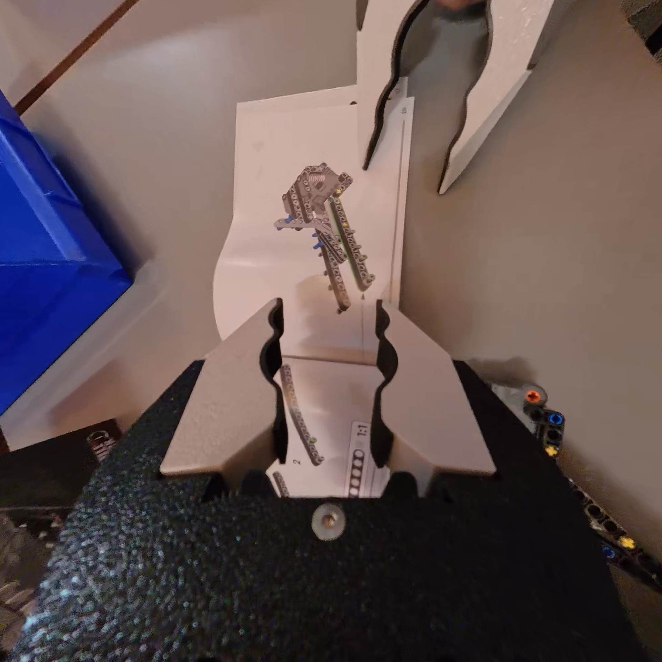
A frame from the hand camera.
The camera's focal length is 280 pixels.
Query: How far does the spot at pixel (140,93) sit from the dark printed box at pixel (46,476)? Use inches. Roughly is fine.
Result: 12 inches
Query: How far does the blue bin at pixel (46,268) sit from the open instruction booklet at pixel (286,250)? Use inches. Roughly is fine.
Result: 6 inches
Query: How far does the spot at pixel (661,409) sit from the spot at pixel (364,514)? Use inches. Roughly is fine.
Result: 9 inches
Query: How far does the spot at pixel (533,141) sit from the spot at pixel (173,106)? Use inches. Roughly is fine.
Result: 11 inches
